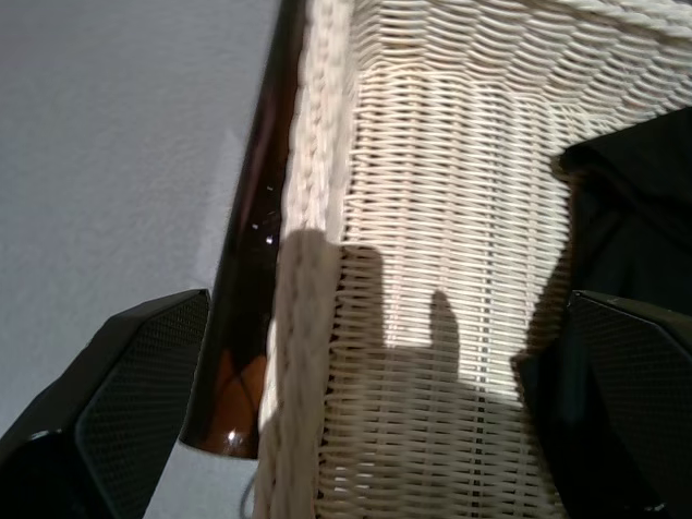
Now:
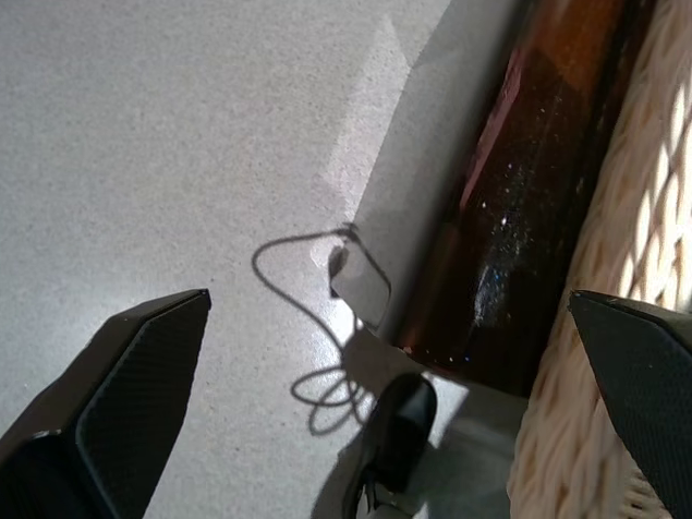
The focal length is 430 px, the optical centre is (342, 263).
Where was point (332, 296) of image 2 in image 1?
hidden
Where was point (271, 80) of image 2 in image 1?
[134, 196]
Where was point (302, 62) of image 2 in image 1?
[160, 178]
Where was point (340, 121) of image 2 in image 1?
[201, 223]
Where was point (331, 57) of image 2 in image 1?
[185, 169]
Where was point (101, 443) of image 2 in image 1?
on the gripper
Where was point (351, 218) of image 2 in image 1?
hidden
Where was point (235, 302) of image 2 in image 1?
hidden
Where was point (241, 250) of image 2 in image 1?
hidden
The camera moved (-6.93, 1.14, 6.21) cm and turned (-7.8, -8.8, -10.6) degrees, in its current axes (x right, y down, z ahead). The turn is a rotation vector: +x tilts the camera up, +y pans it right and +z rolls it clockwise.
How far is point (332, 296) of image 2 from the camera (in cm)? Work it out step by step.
In image 1: hidden, so can't triangulate
Estimated depth ≈ 45.7 cm
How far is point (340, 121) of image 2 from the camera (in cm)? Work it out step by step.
In image 1: (201, 223)
Lens distortion: small
With the camera's turn undone = (201, 223) rotated by (7.8, 8.8, 10.6) degrees = (283, 146)
Disparity in x = 283 - 340 = -57 px
Pixels from centre = 283 - 342 = -59 px
Depth = (focal length * move right - pixels from centre * move ahead) / disparity = (430 * (-6.93) - (-59) * 6.21) / (-57) = (-2979.9 - (-366.39)) / (-57) = -2613.51 / (-57) = 45.9 cm
